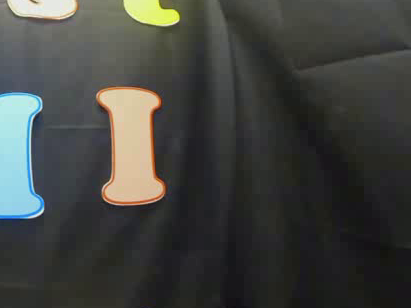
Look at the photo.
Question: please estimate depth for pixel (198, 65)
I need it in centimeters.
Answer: 85.9 cm.

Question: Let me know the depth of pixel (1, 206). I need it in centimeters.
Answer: 54.6 cm from the camera.

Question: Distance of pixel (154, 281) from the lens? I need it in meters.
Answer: It's 0.702 m away.

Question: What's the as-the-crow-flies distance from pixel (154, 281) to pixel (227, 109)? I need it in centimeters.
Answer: Somewhere around 52.1 cm.

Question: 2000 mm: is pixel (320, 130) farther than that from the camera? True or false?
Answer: false

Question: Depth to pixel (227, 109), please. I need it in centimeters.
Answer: 87.0 cm.

